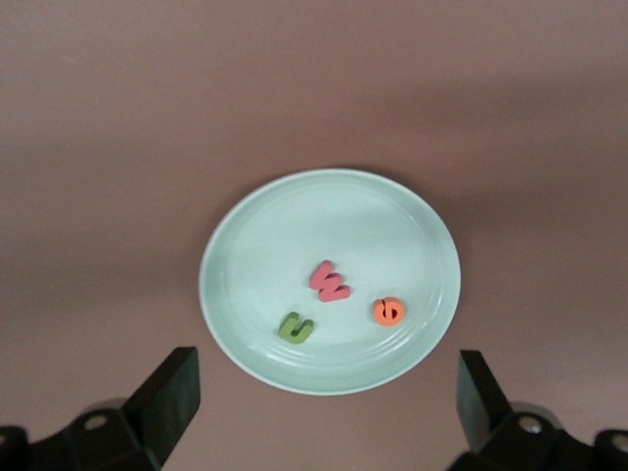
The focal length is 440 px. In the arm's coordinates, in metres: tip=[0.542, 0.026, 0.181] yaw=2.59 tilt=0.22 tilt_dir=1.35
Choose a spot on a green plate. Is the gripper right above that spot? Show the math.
Green plate: pixel (354, 220)
Going straight down, the gripper lands at: (326, 203)
Offset right in the image ≈ 0.022 m
Offset up in the image ≈ -0.015 m
Image right, in the arm's axes = (cos(yaw), sin(yaw)) = (cos(2.59), sin(2.59)) = (-0.852, 0.524)
Image up, in the arm's axes = (-sin(yaw), cos(yaw)) = (-0.524, -0.852)
Move = offset right × image right + offset up × image up = 0.022 × (-0.852, 0.524) + (-0.015) × (-0.524, -0.852) = (-0.011, 0.024) m
Target = tip + move = (0.542, 0.026) + (-0.011, 0.024) = (0.531, 0.050) m
Length of the move = √((-0.011)² + 0.024²) = 0.026 m
Lined up (within 0.02 m)? 0.026 ≥ 0.02, so no
